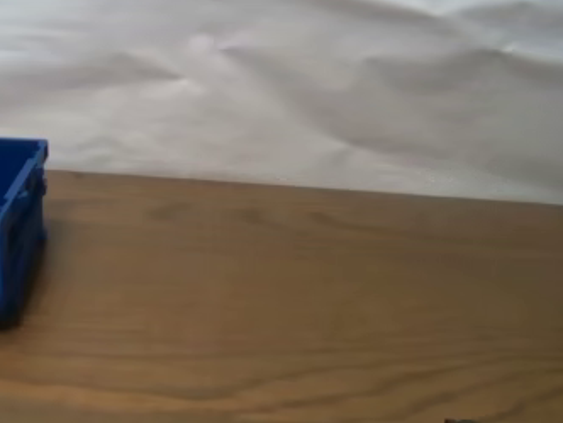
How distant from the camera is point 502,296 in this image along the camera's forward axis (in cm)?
50.4

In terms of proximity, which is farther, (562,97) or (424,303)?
(562,97)

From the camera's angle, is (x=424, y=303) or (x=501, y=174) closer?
(x=424, y=303)

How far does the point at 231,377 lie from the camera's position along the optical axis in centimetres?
34.9

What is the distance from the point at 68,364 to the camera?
1.085ft

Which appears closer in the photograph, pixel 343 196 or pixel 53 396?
pixel 53 396

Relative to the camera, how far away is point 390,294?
0.476m

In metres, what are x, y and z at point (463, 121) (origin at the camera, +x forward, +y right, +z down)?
(0.644, 0.190, -0.094)

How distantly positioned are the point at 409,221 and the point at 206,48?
0.274 metres

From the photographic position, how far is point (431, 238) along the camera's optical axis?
1.907 feet

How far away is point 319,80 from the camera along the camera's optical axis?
0.592m

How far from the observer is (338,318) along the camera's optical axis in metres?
0.430

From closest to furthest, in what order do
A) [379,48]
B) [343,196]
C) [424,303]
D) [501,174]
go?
[424,303] < [379,48] < [343,196] < [501,174]

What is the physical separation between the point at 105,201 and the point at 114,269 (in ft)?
0.411

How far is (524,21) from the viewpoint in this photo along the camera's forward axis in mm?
604

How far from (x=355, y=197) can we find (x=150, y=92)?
0.252 meters

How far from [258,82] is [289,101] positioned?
0.126ft

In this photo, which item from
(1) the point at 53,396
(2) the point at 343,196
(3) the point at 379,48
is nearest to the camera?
(1) the point at 53,396

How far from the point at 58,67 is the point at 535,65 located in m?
0.483

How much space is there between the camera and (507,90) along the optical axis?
25.02 inches

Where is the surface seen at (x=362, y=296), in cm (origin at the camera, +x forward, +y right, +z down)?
(46.5, 6.3, 7.0)

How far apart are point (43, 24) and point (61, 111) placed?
0.085m

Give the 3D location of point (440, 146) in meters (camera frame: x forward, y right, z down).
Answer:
(0.654, 0.169, -0.069)
